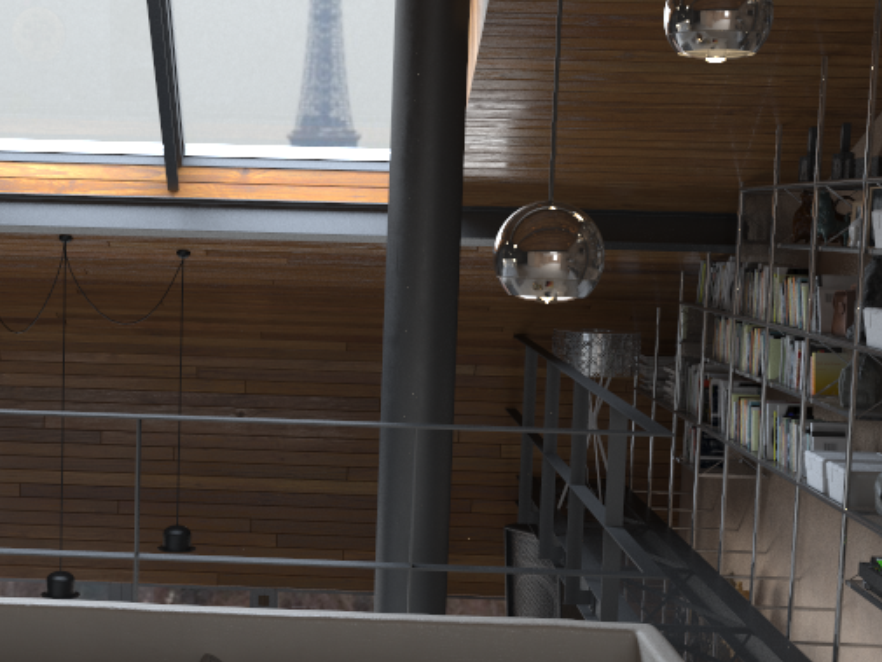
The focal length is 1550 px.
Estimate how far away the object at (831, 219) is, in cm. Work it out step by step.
Opposite edges: (829, 190), (829, 242)
True size ≈ 20.4 cm
Size in pixels = 242 - 190 = 52 px
Distance from the camera = focal length × true size / size in pixels = 1550 × 20.4 / 52 = 608.1 cm
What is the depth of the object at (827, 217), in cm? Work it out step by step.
Opposite edges: (792, 216), (852, 216)
True size ≈ 24.3 cm
Size in pixels = 852 - 792 = 60 px
Distance from the camera = focal length × true size / size in pixels = 1550 × 24.3 / 60 = 627.8 cm
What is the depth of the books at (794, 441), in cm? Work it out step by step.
Opposite edges: (792, 415), (792, 474)
True size ≈ 24.5 cm
Size in pixels = 474 - 415 = 59 px
Distance from the camera = focal length × true size / size in pixels = 1550 × 24.5 / 59 = 643.6 cm
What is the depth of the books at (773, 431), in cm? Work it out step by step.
Opposite edges: (774, 402), (770, 459)
True size ≈ 24.6 cm
Size in pixels = √((774 - 770)² + (459 - 402)²) = 57 px
Distance from the camera = focal length × true size / size in pixels = 1550 × 24.6 / 57 = 668.9 cm
